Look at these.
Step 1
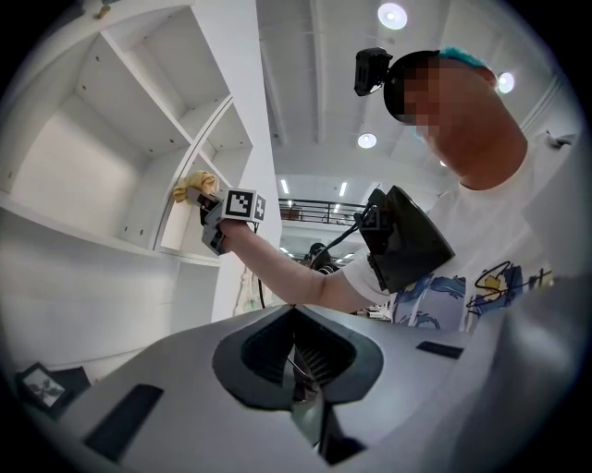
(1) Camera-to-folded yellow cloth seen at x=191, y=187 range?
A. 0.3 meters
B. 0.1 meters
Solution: A
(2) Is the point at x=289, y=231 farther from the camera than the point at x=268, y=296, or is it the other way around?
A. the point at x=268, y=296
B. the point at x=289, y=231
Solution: B
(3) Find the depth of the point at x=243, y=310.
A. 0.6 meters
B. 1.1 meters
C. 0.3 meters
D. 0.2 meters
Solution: B
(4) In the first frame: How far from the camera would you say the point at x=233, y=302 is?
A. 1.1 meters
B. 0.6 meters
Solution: A
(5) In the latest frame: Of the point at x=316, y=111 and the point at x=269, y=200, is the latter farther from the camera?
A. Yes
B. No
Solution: B
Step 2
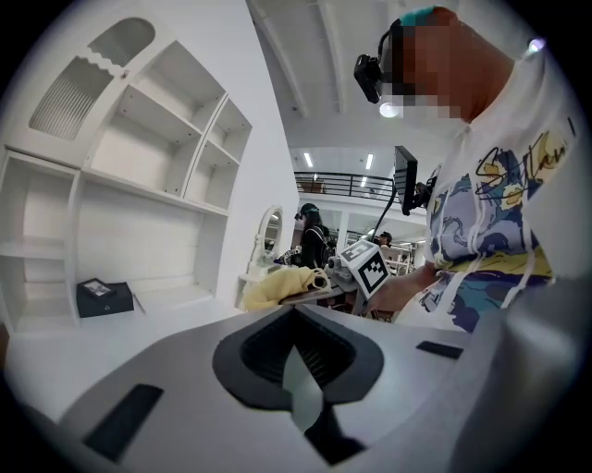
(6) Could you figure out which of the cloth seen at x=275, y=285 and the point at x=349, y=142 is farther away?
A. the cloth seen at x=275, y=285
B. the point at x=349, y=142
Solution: B
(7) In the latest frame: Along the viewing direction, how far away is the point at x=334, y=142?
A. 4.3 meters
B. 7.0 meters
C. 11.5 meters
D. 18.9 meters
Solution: A
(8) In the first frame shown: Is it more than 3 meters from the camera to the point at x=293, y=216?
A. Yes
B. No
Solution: A
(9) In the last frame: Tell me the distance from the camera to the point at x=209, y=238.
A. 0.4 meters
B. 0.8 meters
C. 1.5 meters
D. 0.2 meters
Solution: B
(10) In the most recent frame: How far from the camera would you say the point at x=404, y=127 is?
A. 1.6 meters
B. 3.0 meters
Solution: B
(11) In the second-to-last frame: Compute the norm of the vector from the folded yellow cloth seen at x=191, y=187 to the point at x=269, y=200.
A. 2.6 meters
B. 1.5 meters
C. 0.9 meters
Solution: B
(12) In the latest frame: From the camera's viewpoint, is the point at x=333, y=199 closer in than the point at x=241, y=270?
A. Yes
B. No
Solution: B
